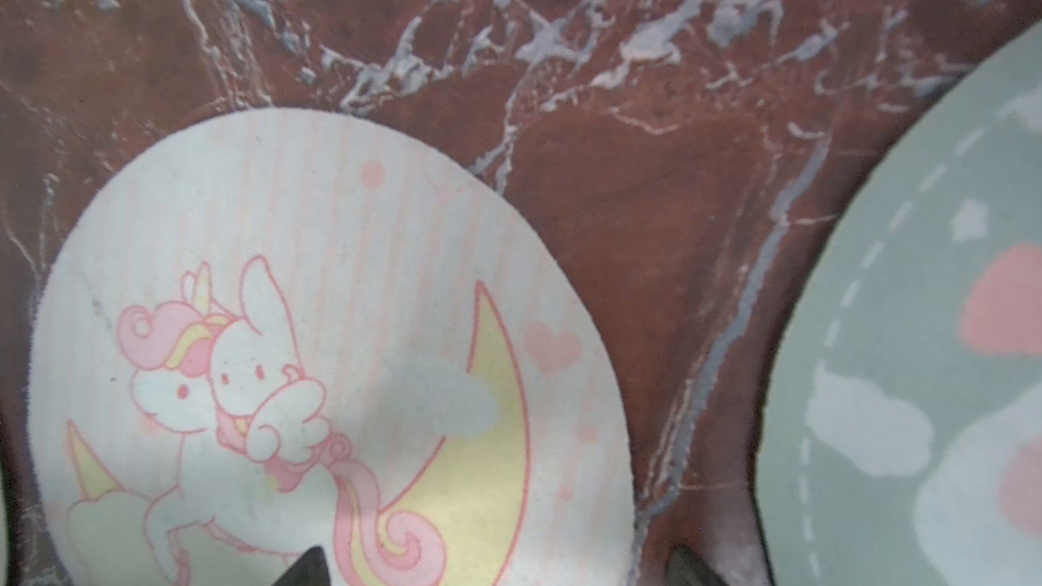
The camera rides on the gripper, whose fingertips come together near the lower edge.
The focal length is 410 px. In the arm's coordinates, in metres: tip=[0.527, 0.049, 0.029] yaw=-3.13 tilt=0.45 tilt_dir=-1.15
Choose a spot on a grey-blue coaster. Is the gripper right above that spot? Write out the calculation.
Grey-blue coaster: at (931, 416)
Going straight down, the gripper lands at: (502, 545)
Offset right in the picture ≈ 0.087 m
Offset up in the picture ≈ 0.036 m
Picture right, in the arm's axes = (cos(yaw), sin(yaw)) = (cos(-3.13), sin(-3.13)) = (-1.000, -0.012)
Picture up, in the arm's axes = (-sin(yaw), cos(yaw)) = (0.012, -1.000)
Move = offset right × picture right + offset up × picture up = 0.087 × (-1.000, -0.012) + 0.036 × (0.012, -1.000) = (-0.087, -0.037) m
Goal = tip + move = (0.527, 0.049) + (-0.087, -0.037) = (0.440, 0.012) m
Length of the move = √((-0.087)² + (-0.037)²) = 0.095 m
Lined up (within 0.02 m)? 0.095 ≥ 0.02, so no
